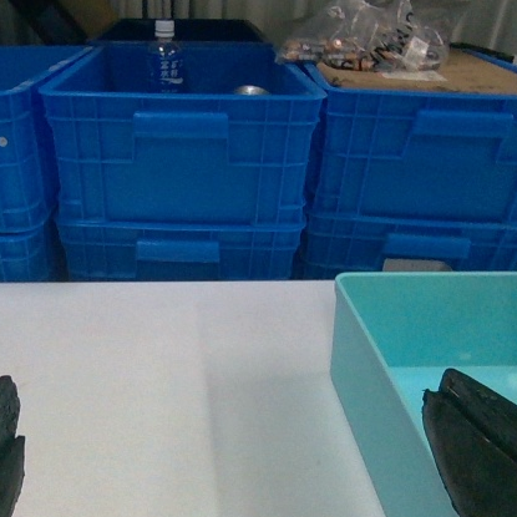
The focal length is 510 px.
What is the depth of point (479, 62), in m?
0.808
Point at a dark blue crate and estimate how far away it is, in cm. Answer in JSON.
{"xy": [111, 251], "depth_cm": 64.3}
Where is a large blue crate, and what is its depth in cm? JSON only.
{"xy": [207, 153], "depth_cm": 57.4}
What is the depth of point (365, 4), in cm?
76.7
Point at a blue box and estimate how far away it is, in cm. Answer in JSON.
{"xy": [401, 153], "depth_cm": 60.3}
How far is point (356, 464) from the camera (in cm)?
37.9
